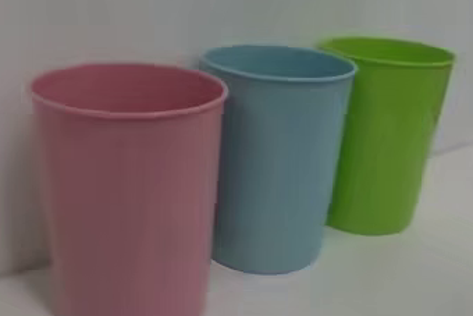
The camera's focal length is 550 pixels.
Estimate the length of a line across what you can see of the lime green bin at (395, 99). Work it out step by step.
Actual span: about 26.6 cm
Opposite edges: (386, 39), (386, 233)
Apparent span = 233 - 39 = 194 px
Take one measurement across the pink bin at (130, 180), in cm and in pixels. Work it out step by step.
Actual span: about 14.3 cm
Opposite edges: (45, 205), (213, 205)
Apparent span = 213 - 45 = 168 px
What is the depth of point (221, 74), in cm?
53.2
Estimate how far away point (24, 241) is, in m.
0.585
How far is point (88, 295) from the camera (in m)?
0.475
